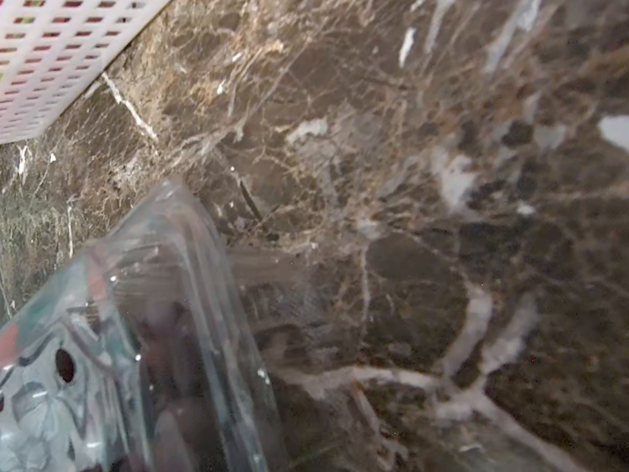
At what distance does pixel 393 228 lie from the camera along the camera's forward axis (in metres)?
0.129

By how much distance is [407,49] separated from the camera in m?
0.125

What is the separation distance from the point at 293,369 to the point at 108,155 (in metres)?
0.150

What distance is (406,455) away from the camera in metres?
0.128

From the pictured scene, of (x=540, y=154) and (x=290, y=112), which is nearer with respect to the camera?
(x=540, y=154)

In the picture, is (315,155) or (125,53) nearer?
(315,155)

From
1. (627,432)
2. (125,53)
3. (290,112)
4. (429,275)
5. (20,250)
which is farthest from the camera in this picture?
(20,250)

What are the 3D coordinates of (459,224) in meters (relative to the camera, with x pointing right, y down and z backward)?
(0.032, -0.002, -0.119)

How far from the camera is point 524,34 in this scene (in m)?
0.110

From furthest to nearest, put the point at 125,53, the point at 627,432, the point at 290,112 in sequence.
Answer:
the point at 125,53 → the point at 290,112 → the point at 627,432

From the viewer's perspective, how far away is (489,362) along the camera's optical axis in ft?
0.380

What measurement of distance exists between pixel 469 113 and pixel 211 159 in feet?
0.308

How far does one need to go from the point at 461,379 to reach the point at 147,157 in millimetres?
154

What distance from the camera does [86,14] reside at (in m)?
0.151

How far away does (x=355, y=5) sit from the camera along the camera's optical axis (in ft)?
0.439

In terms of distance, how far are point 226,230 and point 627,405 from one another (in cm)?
11.8

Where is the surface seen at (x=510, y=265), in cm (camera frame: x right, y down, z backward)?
(4.1, 0.6, -11.3)

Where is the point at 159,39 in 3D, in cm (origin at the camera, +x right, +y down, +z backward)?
(-7.0, -8.3, -19.2)

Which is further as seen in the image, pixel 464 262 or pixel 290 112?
pixel 290 112

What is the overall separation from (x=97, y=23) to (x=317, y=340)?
0.139 meters

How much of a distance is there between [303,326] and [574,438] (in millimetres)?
70

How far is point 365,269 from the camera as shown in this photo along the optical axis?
134 millimetres

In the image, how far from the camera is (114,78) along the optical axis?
217mm
